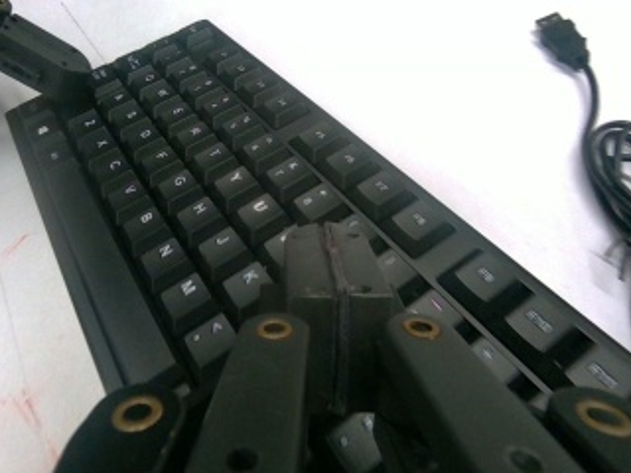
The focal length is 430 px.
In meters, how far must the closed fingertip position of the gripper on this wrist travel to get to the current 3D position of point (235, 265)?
0.042

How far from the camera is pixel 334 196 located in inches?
6.19

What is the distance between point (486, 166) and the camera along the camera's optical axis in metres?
0.192

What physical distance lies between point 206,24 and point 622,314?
24.6 centimetres

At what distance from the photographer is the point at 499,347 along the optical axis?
12.2 cm

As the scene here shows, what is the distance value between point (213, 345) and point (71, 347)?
0.210 feet

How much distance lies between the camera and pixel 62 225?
0.541ft

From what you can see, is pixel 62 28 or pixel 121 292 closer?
pixel 121 292

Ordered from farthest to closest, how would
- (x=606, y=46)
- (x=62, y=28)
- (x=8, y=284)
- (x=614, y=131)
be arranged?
(x=62, y=28)
(x=606, y=46)
(x=614, y=131)
(x=8, y=284)

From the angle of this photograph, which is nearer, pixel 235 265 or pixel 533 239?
pixel 235 265

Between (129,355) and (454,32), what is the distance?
0.806 feet

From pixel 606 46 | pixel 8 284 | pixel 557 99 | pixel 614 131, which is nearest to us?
pixel 8 284

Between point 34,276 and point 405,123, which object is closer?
point 34,276

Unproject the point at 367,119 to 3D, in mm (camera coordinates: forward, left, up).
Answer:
(214, -25, 58)

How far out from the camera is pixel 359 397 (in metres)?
0.080

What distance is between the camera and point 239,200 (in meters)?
0.161

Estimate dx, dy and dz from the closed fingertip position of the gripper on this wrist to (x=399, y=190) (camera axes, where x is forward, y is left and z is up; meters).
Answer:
(0.044, -0.030, 0.025)

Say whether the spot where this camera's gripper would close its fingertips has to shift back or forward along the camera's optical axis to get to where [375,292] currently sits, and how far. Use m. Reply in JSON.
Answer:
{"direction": "back", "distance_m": 0.034}

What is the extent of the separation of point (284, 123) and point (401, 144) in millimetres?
55

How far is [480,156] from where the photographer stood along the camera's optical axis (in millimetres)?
195

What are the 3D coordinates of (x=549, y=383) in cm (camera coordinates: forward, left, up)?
(11.9, -6.2, -3.9)

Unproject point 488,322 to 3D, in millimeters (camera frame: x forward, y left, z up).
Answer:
(129, -50, -25)

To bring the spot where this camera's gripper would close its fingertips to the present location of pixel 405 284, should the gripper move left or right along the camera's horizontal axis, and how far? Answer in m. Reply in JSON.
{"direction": "right", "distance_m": 0.027}

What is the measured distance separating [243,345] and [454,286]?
8.7 cm

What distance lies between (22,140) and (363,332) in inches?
8.20

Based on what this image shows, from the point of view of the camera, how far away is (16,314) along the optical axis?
6.26 inches

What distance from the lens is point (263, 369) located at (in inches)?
2.40
